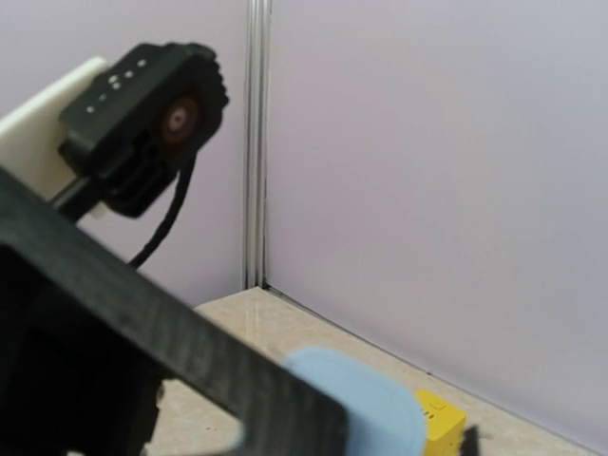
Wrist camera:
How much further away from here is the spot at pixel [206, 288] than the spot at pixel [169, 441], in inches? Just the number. 15.5
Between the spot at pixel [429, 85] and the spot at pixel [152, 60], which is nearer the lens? spot at pixel [152, 60]
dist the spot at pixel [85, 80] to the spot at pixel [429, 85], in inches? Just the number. 22.2
